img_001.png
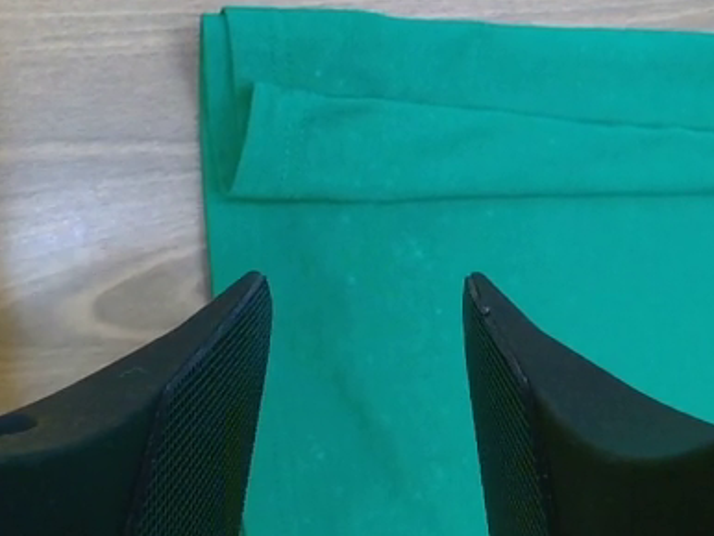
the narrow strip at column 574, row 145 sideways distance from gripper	Right: 3 inches
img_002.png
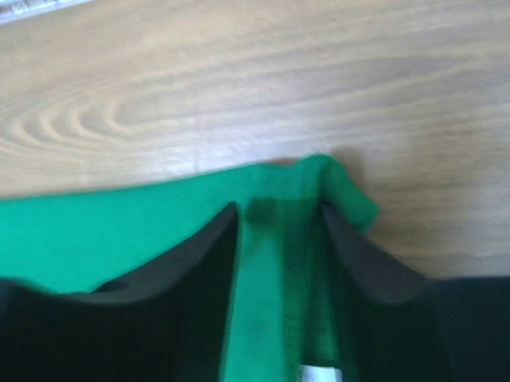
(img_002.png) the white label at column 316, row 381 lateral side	Right
